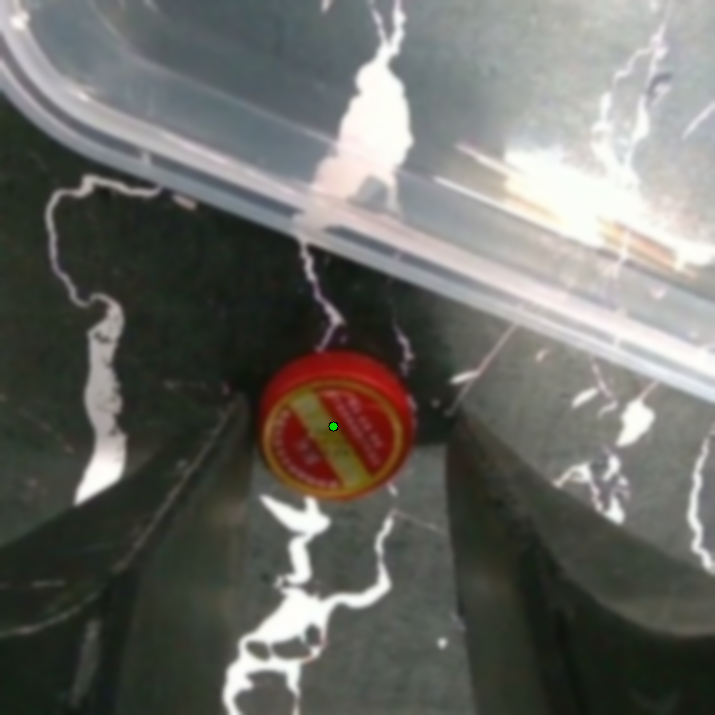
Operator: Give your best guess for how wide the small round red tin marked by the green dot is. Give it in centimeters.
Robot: approximately 2.5 centimetres
